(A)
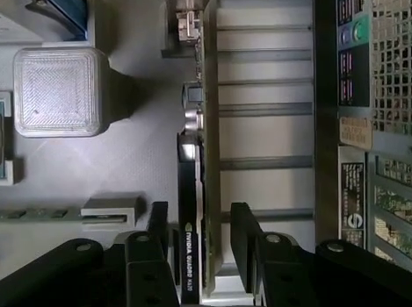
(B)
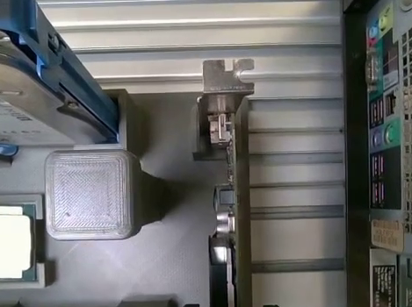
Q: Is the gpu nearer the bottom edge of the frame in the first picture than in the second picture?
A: no
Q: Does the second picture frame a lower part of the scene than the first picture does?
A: no
